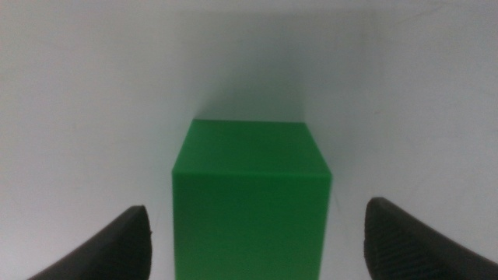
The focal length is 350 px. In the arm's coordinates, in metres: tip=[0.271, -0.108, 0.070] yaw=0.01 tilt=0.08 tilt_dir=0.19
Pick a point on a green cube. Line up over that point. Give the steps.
Green cube: at (250, 198)
Spot straight below the gripper: (260, 231)
Offset right in the picture ≈ -0.003 m
Offset up in the picture ≈ 0.014 m
Picture right, in the arm's axes = (cos(yaw), sin(yaw)) = (cos(0.01), sin(0.01)) = (1.000, 0.010)
Picture up, in the arm's axes = (-sin(yaw), cos(yaw)) = (-0.010, 1.000)
Move = offset right × picture right + offset up × picture up = -0.003 × (1.000, 0.010) + 0.014 × (-0.010, 1.000) = (-0.003, 0.014) m
Goal = tip + move = (0.271, -0.108) + (-0.003, 0.014) = (0.268, -0.094) m
Length of the move = √((-0.003)² + 0.014²) = 0.014 m
Lined up before the move (within 0.02 m)? 0.014 < 0.02, so yes
